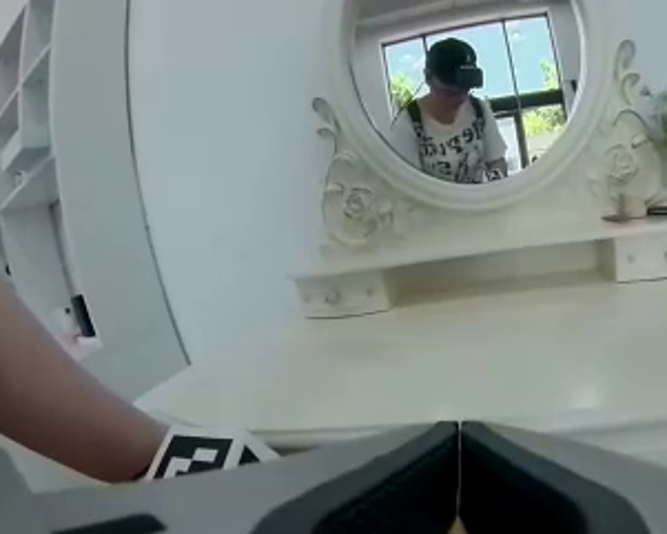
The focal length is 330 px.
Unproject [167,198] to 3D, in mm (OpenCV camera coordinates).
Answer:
(-479, -186, 971)

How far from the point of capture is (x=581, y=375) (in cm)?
24.4

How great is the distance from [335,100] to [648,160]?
1.972 feet

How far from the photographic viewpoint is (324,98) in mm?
653

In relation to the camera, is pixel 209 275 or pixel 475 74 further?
pixel 209 275

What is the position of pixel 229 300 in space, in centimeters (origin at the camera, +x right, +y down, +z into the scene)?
(-28.1, 8.8, 94.1)

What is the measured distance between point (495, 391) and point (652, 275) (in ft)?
1.116

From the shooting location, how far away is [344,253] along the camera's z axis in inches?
27.47

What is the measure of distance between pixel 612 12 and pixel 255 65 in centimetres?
74.8

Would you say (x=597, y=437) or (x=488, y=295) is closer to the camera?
(x=597, y=437)

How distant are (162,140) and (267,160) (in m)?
0.391

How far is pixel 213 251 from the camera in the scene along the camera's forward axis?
3.028ft

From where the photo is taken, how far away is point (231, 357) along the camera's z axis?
55.6 centimetres

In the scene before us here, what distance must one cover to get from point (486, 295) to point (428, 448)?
48.3cm

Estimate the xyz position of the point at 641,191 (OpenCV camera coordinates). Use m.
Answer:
(0.509, -0.130, 0.396)

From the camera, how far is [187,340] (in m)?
1.092

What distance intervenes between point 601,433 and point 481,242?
380 millimetres

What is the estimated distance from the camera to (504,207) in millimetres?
535

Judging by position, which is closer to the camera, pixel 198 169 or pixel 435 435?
pixel 435 435

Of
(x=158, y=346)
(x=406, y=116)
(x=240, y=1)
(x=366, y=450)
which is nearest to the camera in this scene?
(x=366, y=450)

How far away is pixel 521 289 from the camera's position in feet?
1.613

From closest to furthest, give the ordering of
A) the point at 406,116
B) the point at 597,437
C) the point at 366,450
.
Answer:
the point at 366,450 < the point at 597,437 < the point at 406,116

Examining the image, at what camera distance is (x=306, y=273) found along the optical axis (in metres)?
0.607
